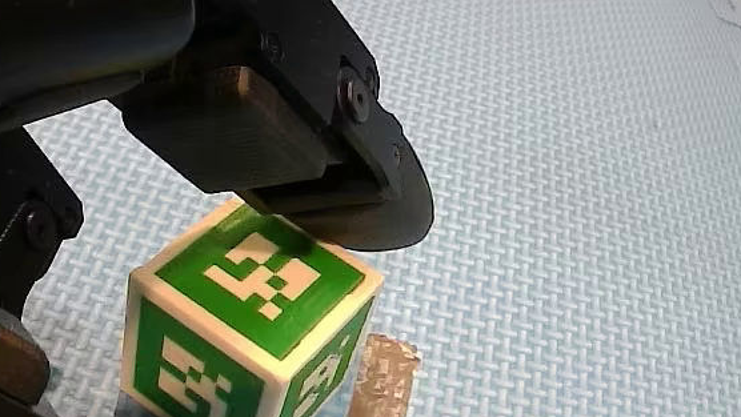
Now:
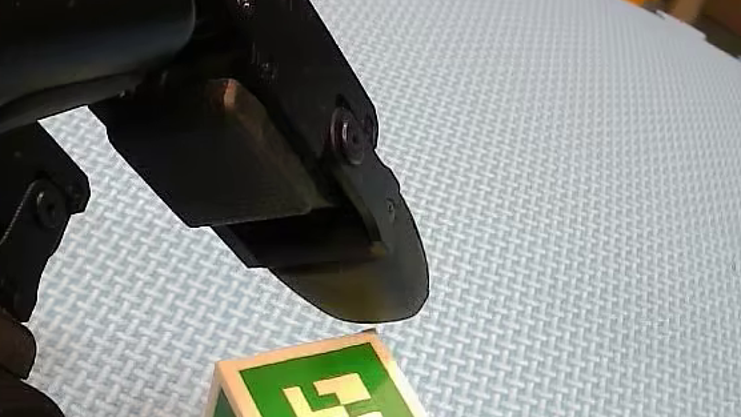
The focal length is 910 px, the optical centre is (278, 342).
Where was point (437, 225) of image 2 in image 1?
hidden
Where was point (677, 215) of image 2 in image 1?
[592, 80]
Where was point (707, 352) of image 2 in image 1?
[632, 200]
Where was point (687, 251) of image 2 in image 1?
[604, 111]
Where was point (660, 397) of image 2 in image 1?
[587, 241]
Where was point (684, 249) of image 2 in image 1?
[601, 110]
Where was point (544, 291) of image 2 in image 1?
[459, 149]
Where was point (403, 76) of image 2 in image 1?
out of view
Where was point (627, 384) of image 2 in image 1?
[551, 230]
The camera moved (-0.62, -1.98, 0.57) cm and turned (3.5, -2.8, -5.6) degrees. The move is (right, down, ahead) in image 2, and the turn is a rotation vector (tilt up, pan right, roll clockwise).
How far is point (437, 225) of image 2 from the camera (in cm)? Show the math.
Match in image 1: hidden, so can't triangulate
Estimated depth ≈ 25.7 cm
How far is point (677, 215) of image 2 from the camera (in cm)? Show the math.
Match in image 1: (592, 80)
Lens distortion: too large to triangulate
Estimated depth ≈ 29.6 cm
